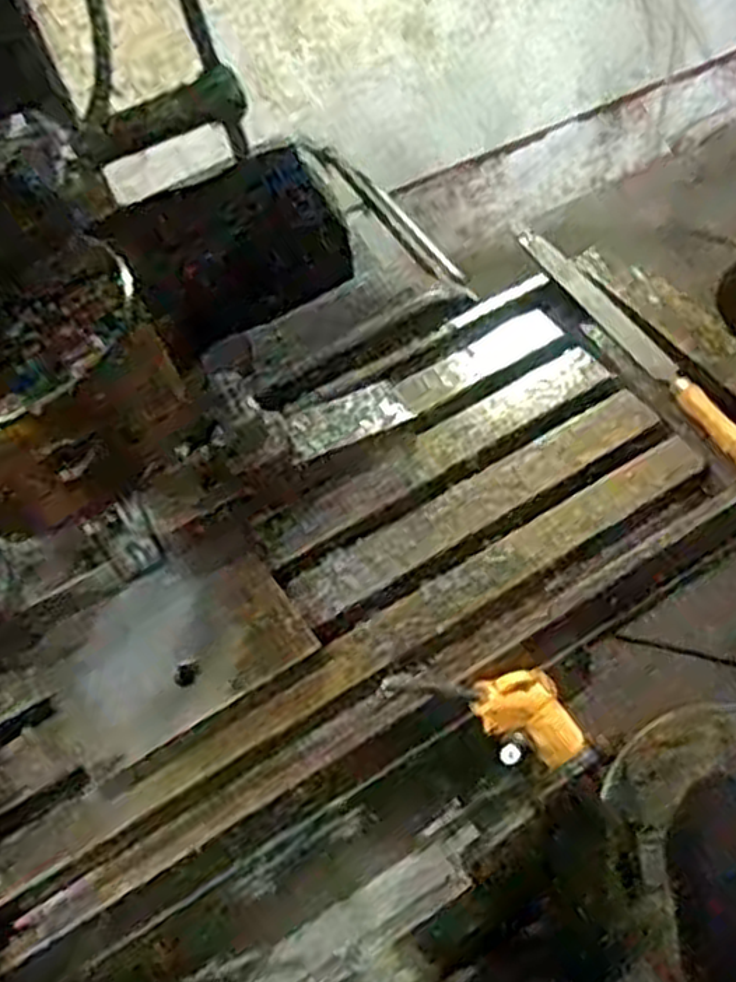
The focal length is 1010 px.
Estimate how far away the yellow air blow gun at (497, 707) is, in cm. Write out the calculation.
Endpoints: (403, 672), (575, 767)
Real size ≈ 11.1 cm
Size in pixels = sqrt((575 - 403)^2 + (767 - 672)^2) = 196 px
Distance = focal length * real size / size in pixels = 1010 * 11.1 / 196 = 57.2 cm
